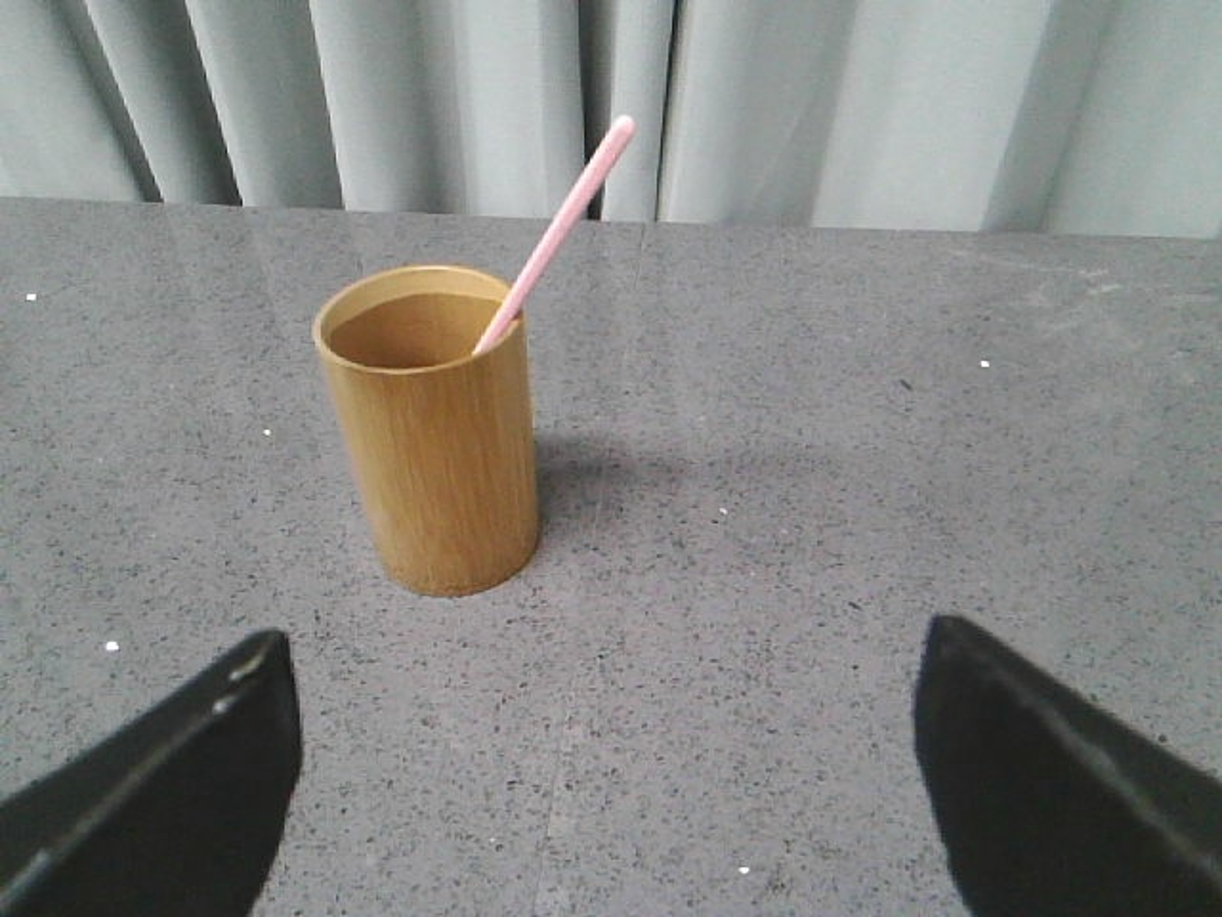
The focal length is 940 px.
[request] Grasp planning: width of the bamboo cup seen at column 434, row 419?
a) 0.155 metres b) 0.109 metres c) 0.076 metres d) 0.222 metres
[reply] c) 0.076 metres
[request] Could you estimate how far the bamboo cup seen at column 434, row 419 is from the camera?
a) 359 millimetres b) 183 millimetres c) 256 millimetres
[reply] a) 359 millimetres
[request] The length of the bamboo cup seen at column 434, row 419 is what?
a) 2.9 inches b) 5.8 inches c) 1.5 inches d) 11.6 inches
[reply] b) 5.8 inches
